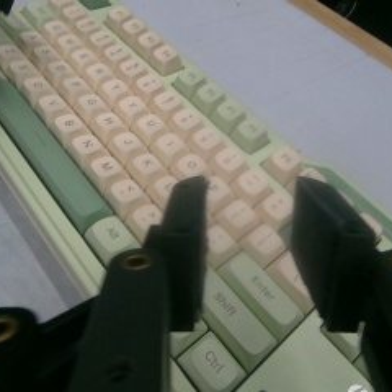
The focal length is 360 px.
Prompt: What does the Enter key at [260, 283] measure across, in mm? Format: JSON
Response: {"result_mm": 15}

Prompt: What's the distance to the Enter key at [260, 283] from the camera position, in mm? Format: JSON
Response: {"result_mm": 160}

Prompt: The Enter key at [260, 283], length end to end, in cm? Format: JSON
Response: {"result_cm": 3.9}

